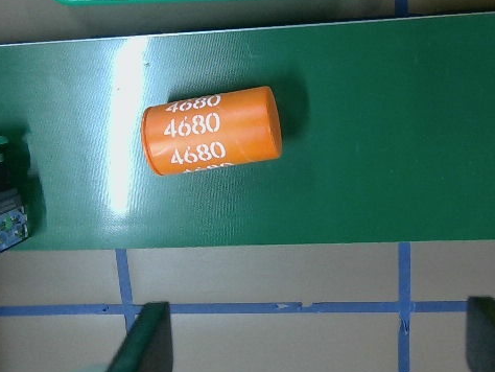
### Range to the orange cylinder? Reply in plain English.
292mm from the camera.

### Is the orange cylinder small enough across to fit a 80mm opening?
Yes.

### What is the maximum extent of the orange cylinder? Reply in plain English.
That's around 87mm.

